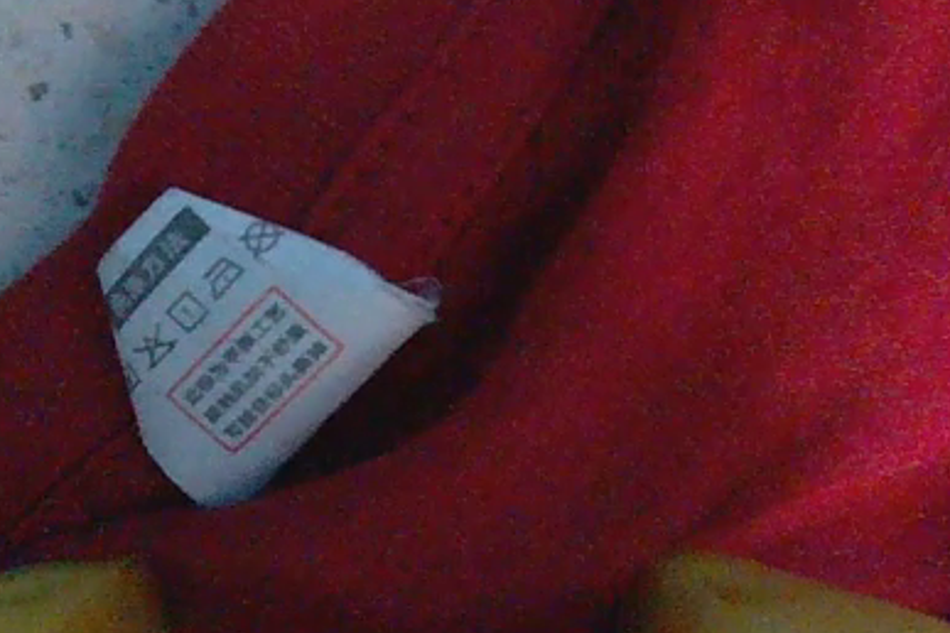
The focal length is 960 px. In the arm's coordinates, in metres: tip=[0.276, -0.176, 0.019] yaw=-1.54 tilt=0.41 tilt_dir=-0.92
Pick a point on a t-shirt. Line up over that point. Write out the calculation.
T-shirt: pixel (752, 263)
Going straight down, the gripper lands at: (371, 589)
Offset right in the picture ~ 0.034 m
Offset up in the picture ~ 0.033 m
Picture right, in the arm's axes = (cos(yaw), sin(yaw)) = (cos(-1.54), sin(-1.54)) = (0.031, -1.000)
Picture up, in the arm's axes = (-sin(yaw), cos(yaw)) = (1.000, 0.031)
Move = offset right * picture right + offset up * picture up = 0.034 * (0.031, -1.000) + 0.033 * (1.000, 0.031) = (0.034, -0.033) m
Goal = tip + move = (0.276, -0.176) + (0.034, -0.033) = (0.310, -0.209) m
Length of the move = sqrt(0.034**2 + (-0.033)**2) = 0.047 m
Lined up before moving (within 0.02 m)? 0.047 >= 0.02, so no
